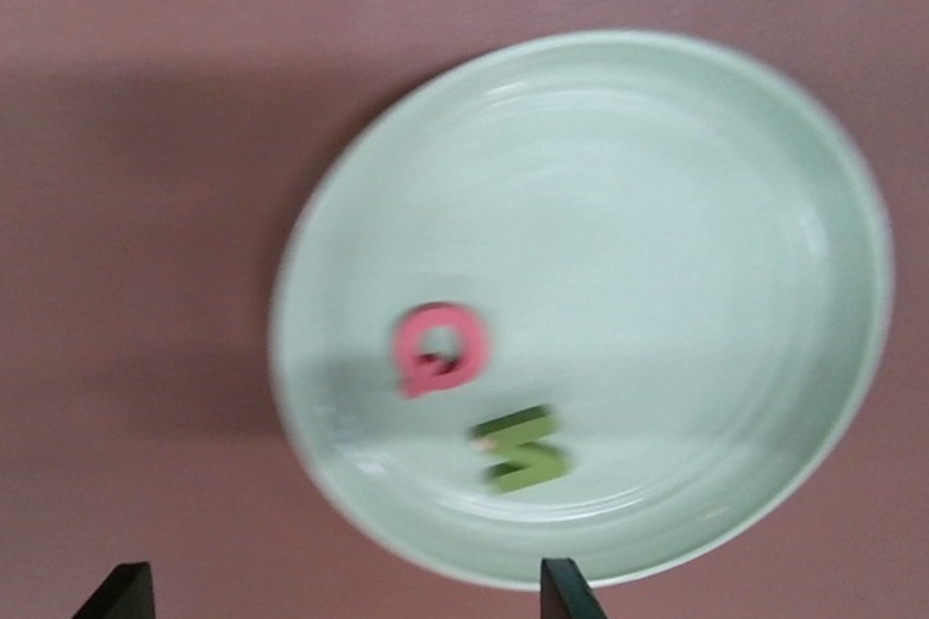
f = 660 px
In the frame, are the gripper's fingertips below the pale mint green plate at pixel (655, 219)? yes
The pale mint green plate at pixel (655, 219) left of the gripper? no
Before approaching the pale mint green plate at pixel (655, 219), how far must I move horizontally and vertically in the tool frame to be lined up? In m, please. 0.101 metres right; 0.090 metres up
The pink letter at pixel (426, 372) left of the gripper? no
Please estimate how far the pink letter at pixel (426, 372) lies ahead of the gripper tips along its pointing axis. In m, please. approximately 0.077 metres
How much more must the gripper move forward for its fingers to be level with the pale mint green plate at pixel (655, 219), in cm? approximately 6.7 centimetres
